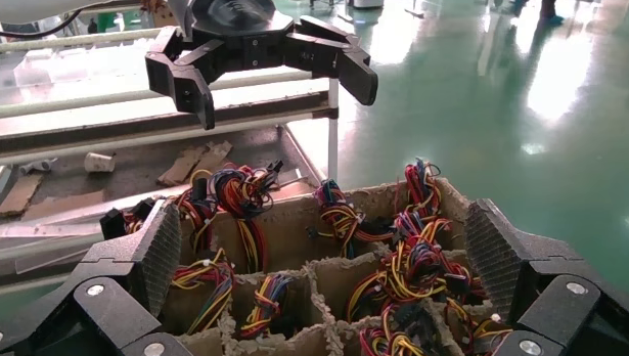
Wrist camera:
Input: Based on this photo, what's the distance between the surface at (233, 227) and the surface at (375, 250)?
Output: About 16.1 centimeters
Input: Give me the depth of the surface at (233, 227).
Output: About 50.5 centimeters
Input: Depth check: which is nearer the camera, the surface at (483, 340) or the surface at (142, 269)?
Output: The surface at (142, 269)
Input: Using depth, how far is the surface at (237, 201) from the surface at (212, 199)?
Output: About 2.8 centimeters
Input: What's the z-distance of the surface at (212, 199) from the camera?
Output: About 47.1 centimeters
Input: Checking: how far is the surface at (142, 269) from the surface at (238, 219)?
Output: About 38.6 centimeters
